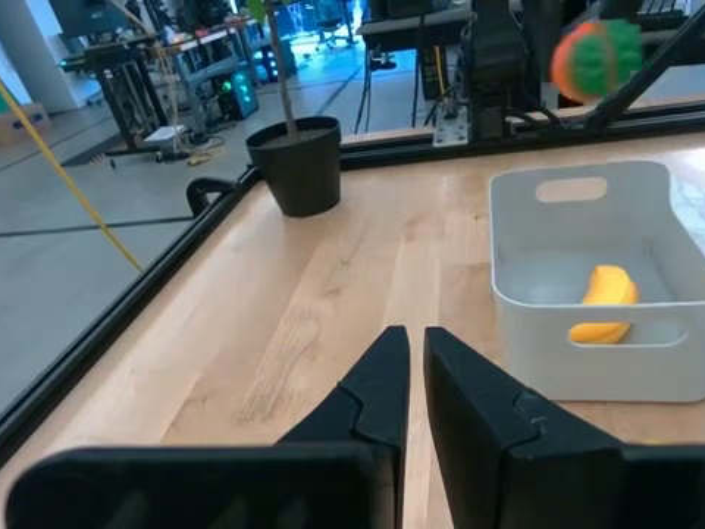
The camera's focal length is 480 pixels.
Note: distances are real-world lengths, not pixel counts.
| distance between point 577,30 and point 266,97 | 5180 mm |
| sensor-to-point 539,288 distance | 375 mm |
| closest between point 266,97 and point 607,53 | point 607,53 |
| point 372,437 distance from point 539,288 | 348 mm |
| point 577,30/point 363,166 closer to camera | point 577,30 |
